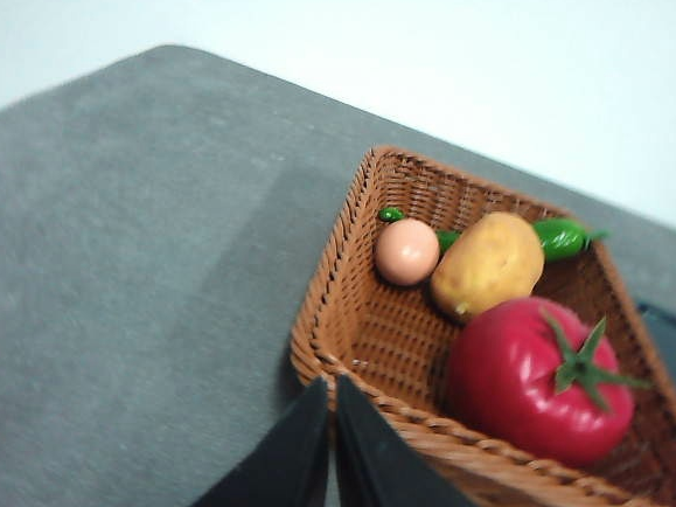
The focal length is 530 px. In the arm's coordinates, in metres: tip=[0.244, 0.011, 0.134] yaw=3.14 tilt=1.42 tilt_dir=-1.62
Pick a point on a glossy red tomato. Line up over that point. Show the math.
Glossy red tomato: pixel (538, 376)
Where the gripper would land: below the image
Offset right in the image ~ 0.108 m
Offset up in the image ~ 0.086 m
Image right, in the arm's axes = (cos(yaw), sin(yaw)) = (cos(3.14), sin(3.14)) = (-1.000, 0.002)
Image up, in the arm's axes = (-sin(yaw), cos(yaw)) = (-0.002, -1.000)
Move = offset right * image right + offset up * image up = 0.108 * (-1.000, 0.002) + 0.086 * (-0.002, -1.000) = (-0.108, -0.086) m
New position = tip + move = (0.244, 0.011) + (-0.108, -0.086) = (0.136, -0.075) m
Length of the move = sqrt((-0.108)**2 + (-0.086)**2) = 0.138 m
Lined up already (within 0.02 m)? 0.138 >= 0.02, so no
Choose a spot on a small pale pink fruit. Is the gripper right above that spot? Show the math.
Small pale pink fruit: pixel (406, 250)
Where the gripper would land: below the image
Offset right in the image ~ 0.069 m
Offset up in the image ~ 0.210 m
Image right, in the arm's axes = (cos(yaw), sin(yaw)) = (cos(3.14), sin(3.14)) = (-1.000, 0.002)
Image up, in the arm's axes = (-sin(yaw), cos(yaw)) = (-0.002, -1.000)
Move = offset right * image right + offset up * image up = 0.069 * (-1.000, 0.002) + 0.210 * (-0.002, -1.000) = (-0.069, -0.210) m
New position = tip + move = (0.244, 0.011) + (-0.069, -0.210) = (0.175, -0.199) m
Length of the move = sqrt((-0.069)**2 + (-0.210)**2) = 0.221 m
Lined up (within 0.02 m)? 0.221 >= 0.02, so no
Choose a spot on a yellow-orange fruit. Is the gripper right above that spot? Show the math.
Yellow-orange fruit: pixel (489, 265)
Where the gripper would land: below the image
Offset right in the image ~ 0.113 m
Offset up in the image ~ 0.185 m
Image right, in the arm's axes = (cos(yaw), sin(yaw)) = (cos(3.14), sin(3.14)) = (-1.000, 0.002)
Image up, in the arm's axes = (-sin(yaw), cos(yaw)) = (-0.002, -1.000)
Move = offset right * image right + offset up * image up = 0.113 * (-1.000, 0.002) + 0.185 * (-0.002, -1.000) = (-0.113, -0.185) m
New position = tip + move = (0.244, 0.011) + (-0.113, -0.185) = (0.131, -0.174) m
Length of the move = sqrt((-0.113)**2 + (-0.185)**2) = 0.217 m
Lined up (within 0.02 m)? 0.217 >= 0.02, so no
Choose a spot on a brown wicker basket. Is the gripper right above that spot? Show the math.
Brown wicker basket: pixel (342, 317)
Where the gripper would land: below the image
Offset right in the image ~ 0.029 m
Offset up in the image ~ 0.136 m
Image right, in the arm's axes = (cos(yaw), sin(yaw)) = (cos(3.14), sin(3.14)) = (-1.000, 0.002)
Image up, in the arm's axes = (-sin(yaw), cos(yaw)) = (-0.002, -1.000)
Move = offset right * image right + offset up * image up = 0.029 * (-1.000, 0.002) + 0.136 * (-0.002, -1.000) = (-0.029, -0.136) m
New position = tip + move = (0.244, 0.011) + (-0.029, -0.136) = (0.215, -0.125) m
Length of the move = sqrt((-0.029)**2 + (-0.136)**2) = 0.139 m
Lined up (within 0.02 m)? 0.139 >= 0.02, so no
